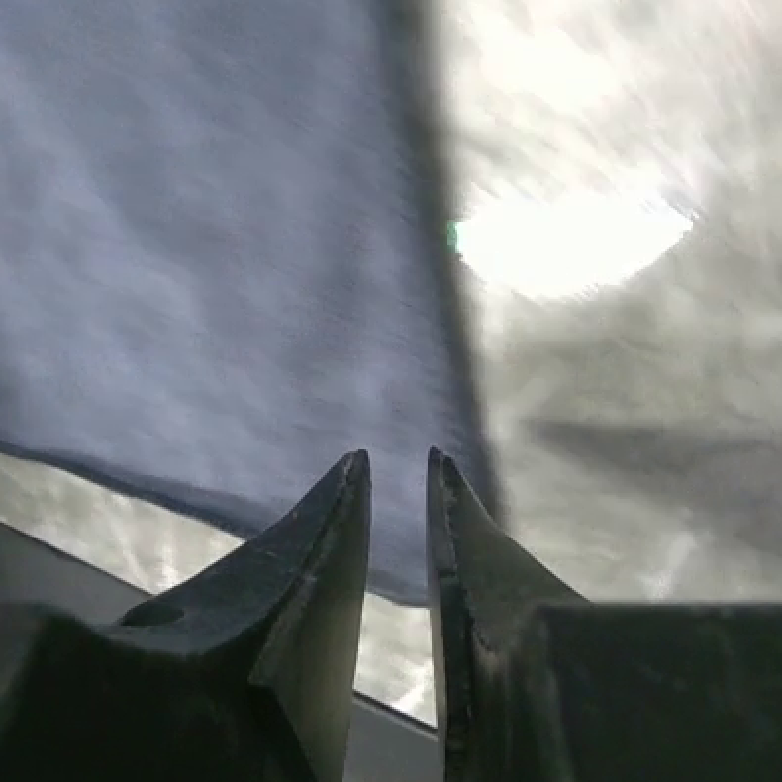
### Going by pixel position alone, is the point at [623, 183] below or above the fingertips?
Above.

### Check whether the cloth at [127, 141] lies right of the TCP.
No.

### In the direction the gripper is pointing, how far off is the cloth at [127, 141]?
About 9.3 cm.

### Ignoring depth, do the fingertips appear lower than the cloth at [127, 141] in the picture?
Yes.

